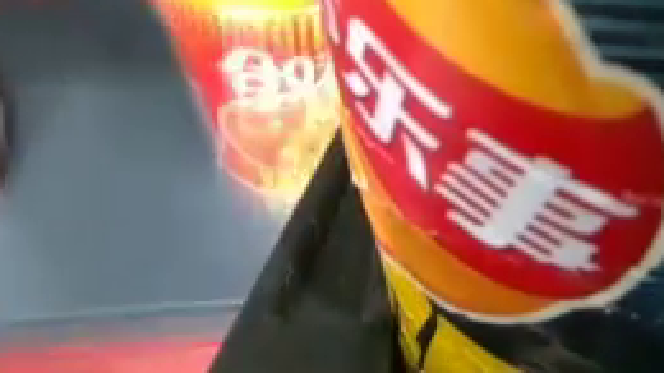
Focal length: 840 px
Operator: How far is the held can at pixel x=524, y=159 from where the picture was taken?
Options: 4.8 centimeters | 10.3 centimeters
Robot: 4.8 centimeters
Operator: How far is the surface at x=629, y=21 from where the picture was taken?
Options: 2.7 centimeters | 3.8 centimeters
Robot: 3.8 centimeters
Operator: How far is the surface at x=111, y=14 from where the picture was taken?
Options: 42.1 centimeters | 77.2 centimeters
Robot: 42.1 centimeters
Operator: How far is the surface at x=660, y=358 from where the picture was taken?
Options: 6.0 centimeters | 11.7 centimeters
Robot: 6.0 centimeters
Operator: How far is the surface at x=57, y=251 from where the picture was taken?
Options: 16.3 centimeters | 33.6 centimeters
Robot: 33.6 centimeters
Operator: How far is the surface at x=26, y=175 from where the picture was taken?
Options: 61.2 centimeters | 36.1 centimeters
Robot: 36.1 centimeters
